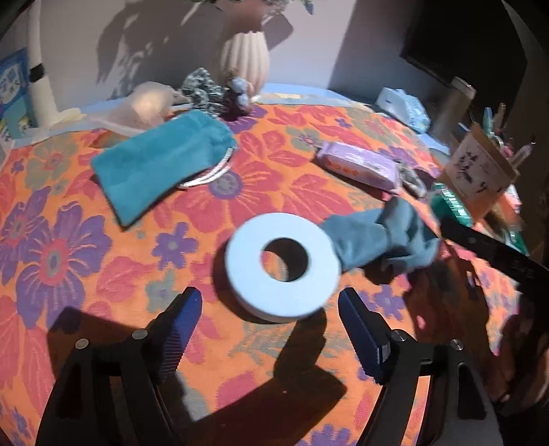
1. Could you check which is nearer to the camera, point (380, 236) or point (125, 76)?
point (380, 236)
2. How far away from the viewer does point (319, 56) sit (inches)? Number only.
14.6
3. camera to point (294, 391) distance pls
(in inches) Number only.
3.7
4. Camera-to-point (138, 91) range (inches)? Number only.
7.7
